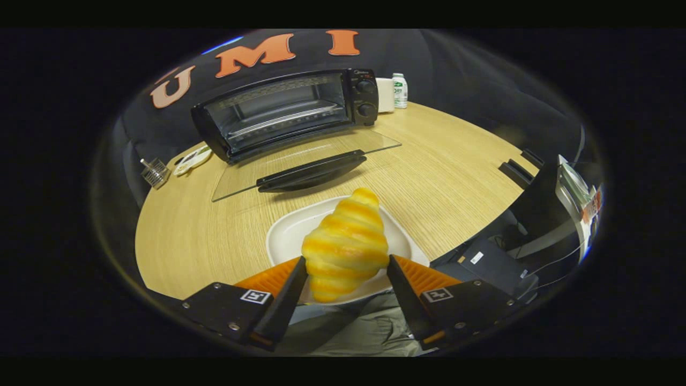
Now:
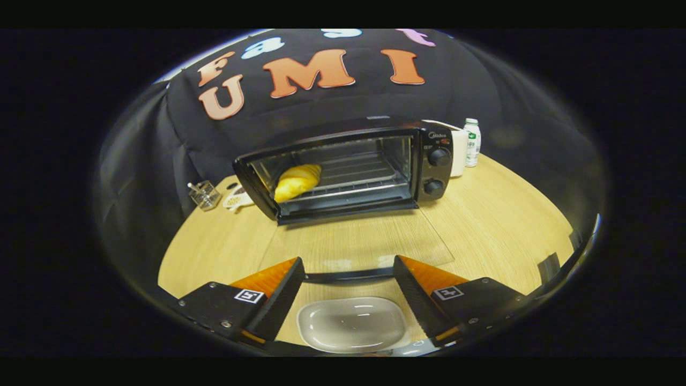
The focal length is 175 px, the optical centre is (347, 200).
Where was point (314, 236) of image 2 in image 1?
[266, 164]
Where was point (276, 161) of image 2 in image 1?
[225, 109]
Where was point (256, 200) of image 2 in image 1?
[209, 142]
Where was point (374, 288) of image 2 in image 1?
[338, 189]
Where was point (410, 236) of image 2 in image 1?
[356, 145]
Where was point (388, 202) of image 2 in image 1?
[329, 125]
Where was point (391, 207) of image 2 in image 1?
[333, 128]
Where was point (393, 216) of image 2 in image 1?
[335, 138]
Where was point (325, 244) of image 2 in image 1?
[277, 167]
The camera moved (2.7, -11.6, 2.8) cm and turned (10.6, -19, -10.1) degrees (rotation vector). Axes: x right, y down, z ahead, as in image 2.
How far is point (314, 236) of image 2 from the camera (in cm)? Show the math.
Same point in image 1: (266, 164)
Lens distortion: too large to triangulate
Depth by eye ≈ 32.9 cm
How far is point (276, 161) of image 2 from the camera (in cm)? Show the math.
Same point in image 1: (225, 109)
Lens distortion: too large to triangulate
Depth by eye ≈ 36.1 cm
